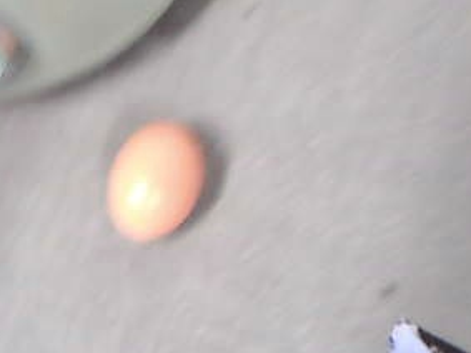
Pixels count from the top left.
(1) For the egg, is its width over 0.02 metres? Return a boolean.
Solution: True
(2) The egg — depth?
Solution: 0.350 metres.
